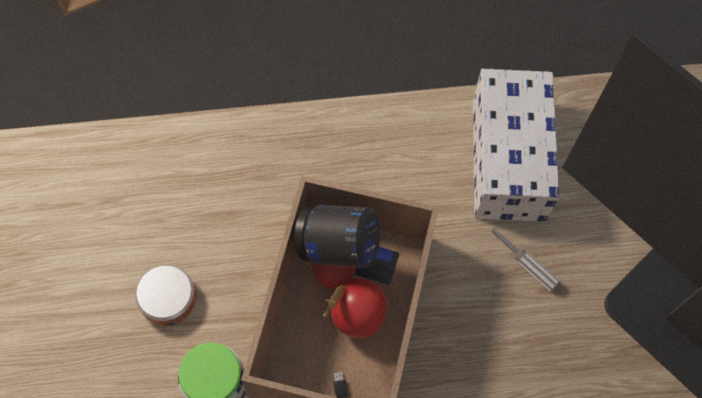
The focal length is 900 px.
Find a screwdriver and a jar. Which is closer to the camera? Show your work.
Screwdriver: pixel (531, 264), depth ≈ 134.1 cm
Jar: pixel (211, 373), depth ≈ 117.3 cm
Comparison: 117.3 < 134.1
Closer to the camera: jar
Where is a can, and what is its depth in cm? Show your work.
Location: (165, 294)
Edge pixels: (152, 268), (179, 322)
Span in pixels = √((179 - 152)² + (322 - 268)²) = 60 px
True span ≈ 8.9 cm
Depth = focal length · true span / span in pixels = 900 · 8.9 / 60 = 133.5 cm
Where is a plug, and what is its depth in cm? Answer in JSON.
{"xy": [339, 385], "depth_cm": 127.5}
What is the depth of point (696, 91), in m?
0.98
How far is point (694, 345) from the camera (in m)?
1.31
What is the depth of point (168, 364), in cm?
129.4
